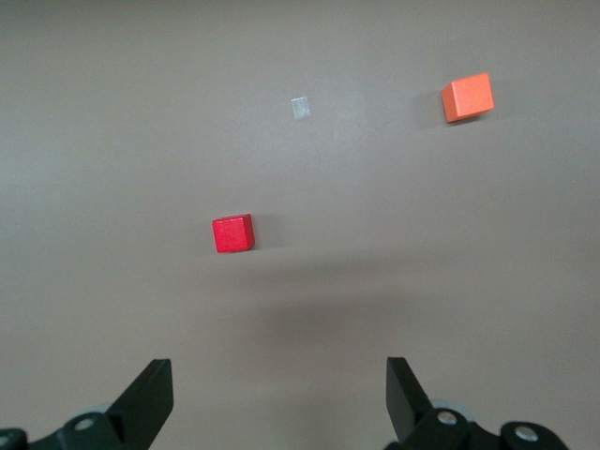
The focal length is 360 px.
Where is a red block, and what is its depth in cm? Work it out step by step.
Location: (234, 233)
Endpoints: (215, 237), (253, 230)
Size in pixels = sqrt((253 - 215)^2 + (237 - 230)^2) = 39 px
True size: about 5.6 cm
Distance = focal length * true size / size in pixels = 360 * 5.6 / 39 = 51.7 cm
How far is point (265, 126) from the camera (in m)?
0.553
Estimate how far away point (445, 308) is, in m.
0.568
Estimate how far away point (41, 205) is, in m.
0.593
